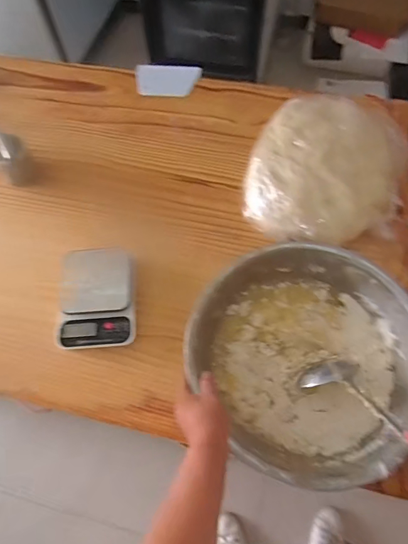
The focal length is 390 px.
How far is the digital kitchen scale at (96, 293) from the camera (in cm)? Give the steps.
Endpoints: (96, 249), (96, 348)
Actual span ≈ 17.0 cm
Span in pixels = 348 − 249 = 99 px
Distance from the camera = focal length × actual span / span in pixels = 390 × 17.0 / 99 = 67.0 cm
